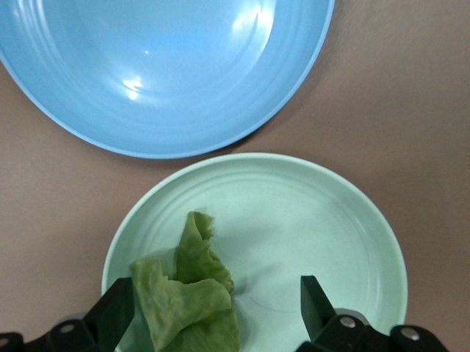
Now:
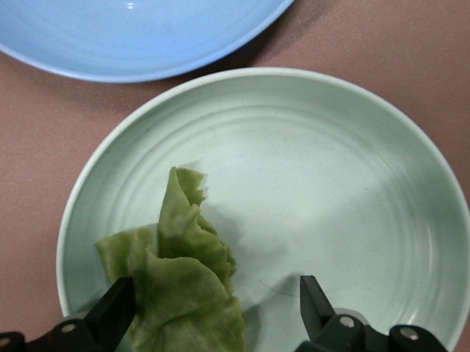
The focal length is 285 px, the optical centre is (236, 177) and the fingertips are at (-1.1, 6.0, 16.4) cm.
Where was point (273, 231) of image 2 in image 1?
[263, 261]
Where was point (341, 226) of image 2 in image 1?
[314, 260]
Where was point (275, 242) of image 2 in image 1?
[263, 270]
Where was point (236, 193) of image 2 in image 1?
[236, 232]
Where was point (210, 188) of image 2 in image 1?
[217, 228]
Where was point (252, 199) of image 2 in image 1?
[247, 237]
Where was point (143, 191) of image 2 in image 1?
[165, 228]
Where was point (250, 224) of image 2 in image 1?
[246, 255]
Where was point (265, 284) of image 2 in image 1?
[255, 301]
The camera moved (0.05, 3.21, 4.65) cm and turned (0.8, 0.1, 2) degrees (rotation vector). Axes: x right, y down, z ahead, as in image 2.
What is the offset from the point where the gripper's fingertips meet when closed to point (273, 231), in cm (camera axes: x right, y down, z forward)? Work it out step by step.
In image 1: (263, 261)
Lens distortion: small
Corrected for the turn = (263, 261) rotated by (-0.8, -0.1, -2) degrees = (266, 264)
Parallax in y = 264 - 231 = 33 px
Pixels from centre = 264 - 177 = 87 px
Depth = (focal length * move down - pixels from centre * move ahead) / parallax = (285 * 3.21 - 87 * 4.65) / 33 = (914.85 - 404.55) / 33 = 510.3 / 33 = 15.5 cm
Right of the camera = (x - centre x) * depth / focal length = (273 - 236) * 15.5 / 285 = 2.0 cm
Down from the camera = (y - centre y) * depth / focal length = (231 - 177) * 15.5 / 285 = 2.9 cm
Offset = (right, down, depth) - fingertips = (2.0, 2.9, 15.5) - (-1.1, 6.0, 16.4) = (3.1, -3.1, -0.9) cm
Would closing now pinch that exact spot? no
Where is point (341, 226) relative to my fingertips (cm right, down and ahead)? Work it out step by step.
In image 1: (314, 260)
Lens distortion: small
Corrected for the turn = (314, 260) rotated by (-0.8, -0.1, -2) degrees = (317, 262)
Parallax in y = 262 - 226 = 36 px
Pixels from centre = 262 - 177 = 85 px
Depth = (focal length * move down - pixels from centre * move ahead) / parallax = (285 * 3.21 - 85 * 4.65) / 36 = (914.85 - 395.25) / 36 = 519.6 / 36 = 14.4 cm
Right of the camera = (x - centre x) * depth / focal length = (341 - 236) * 14.4 / 285 = 5.3 cm
Down from the camera = (y - centre y) * depth / focal length = (226 - 177) * 14.4 / 285 = 2.5 cm
Offset = (right, down, depth) - fingertips = (5.3, 2.5, 14.4) - (-1.1, 6.0, 16.4) = (6.4, -3.5, -2.0) cm
Would closing now pinch that exact spot? no
